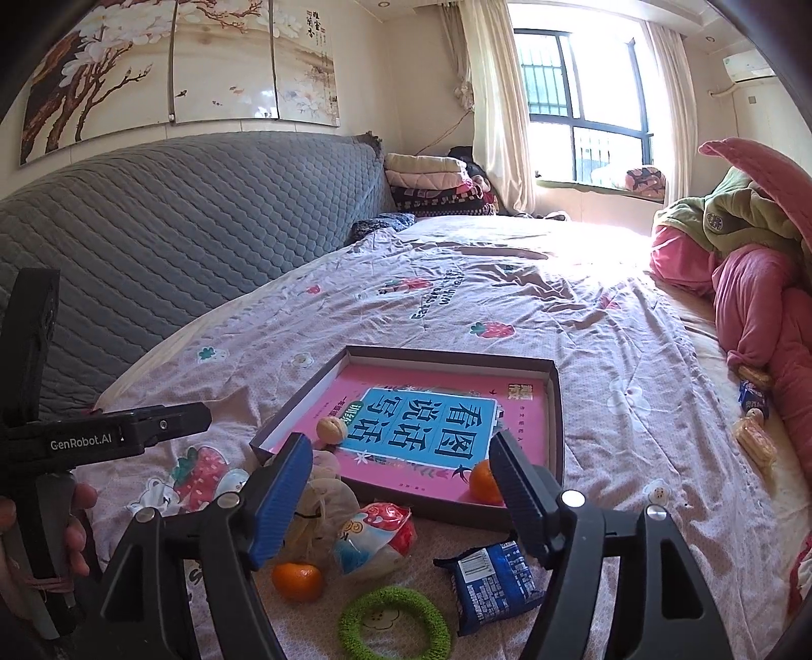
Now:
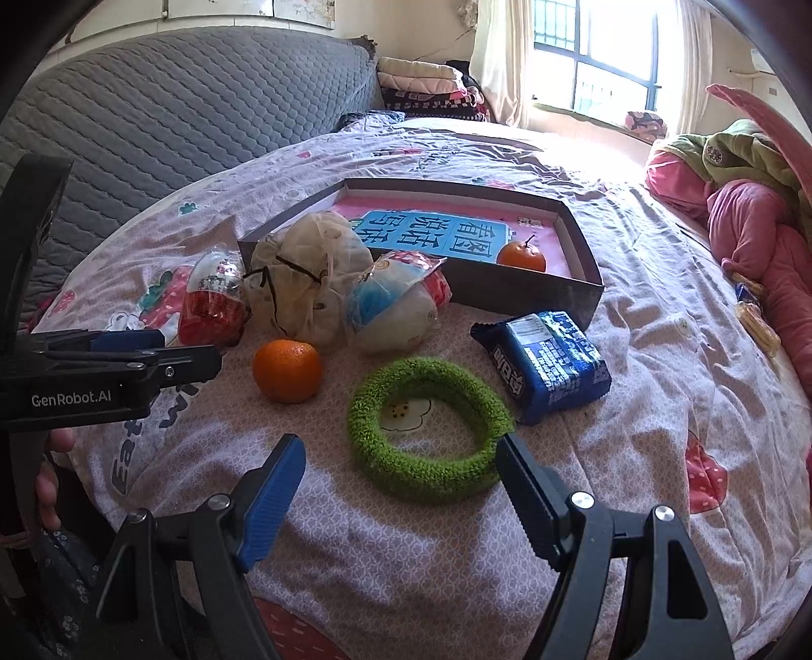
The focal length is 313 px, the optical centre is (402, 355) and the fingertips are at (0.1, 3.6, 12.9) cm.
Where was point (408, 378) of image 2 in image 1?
[379, 604]
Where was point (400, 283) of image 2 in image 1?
[370, 547]
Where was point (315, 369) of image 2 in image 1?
[316, 585]
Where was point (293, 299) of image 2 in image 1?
[295, 539]
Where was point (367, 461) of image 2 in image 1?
[349, 654]
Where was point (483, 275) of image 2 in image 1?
[451, 507]
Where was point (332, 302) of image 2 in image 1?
[326, 537]
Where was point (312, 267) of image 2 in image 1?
[309, 510]
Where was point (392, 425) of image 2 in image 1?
[371, 624]
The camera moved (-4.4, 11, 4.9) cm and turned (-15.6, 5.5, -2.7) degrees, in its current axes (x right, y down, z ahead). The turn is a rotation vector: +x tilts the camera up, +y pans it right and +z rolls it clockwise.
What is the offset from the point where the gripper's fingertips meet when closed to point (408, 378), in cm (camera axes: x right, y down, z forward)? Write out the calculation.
In image 1: (379, 604)
Lens distortion: too large to triangulate
Depth: about 15.4 cm
Right of the camera = (x - centre x) * depth / focal length = (408 - 402) * 15.4 / 313 = 0.3 cm
Down from the camera = (y - centre y) * depth / focal length = (378 - 355) * 15.4 / 313 = 1.1 cm
From the fingertips = (right, down, depth) - fingertips = (0.3, 1.1, 15.4) - (0.1, 3.6, 12.9) = (0.2, -2.5, 2.5) cm
Would closing now pinch that exact spot? no
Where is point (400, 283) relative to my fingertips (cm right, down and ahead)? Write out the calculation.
In image 1: (370, 547)
Lens distortion: too large to triangulate
Depth: about 15.3 cm
Right of the camera = (x - centre x) * depth / focal length = (400 - 402) * 15.3 / 313 = -0.1 cm
Down from the camera = (y - centre y) * depth / focal length = (283 - 355) * 15.3 / 313 = -3.5 cm
From the fingertips = (right, down, depth) - fingertips = (-0.1, -3.5, 15.3) - (0.1, 3.6, 12.9) = (-0.2, -7.1, 2.4) cm
Would closing now pinch that exact spot? no
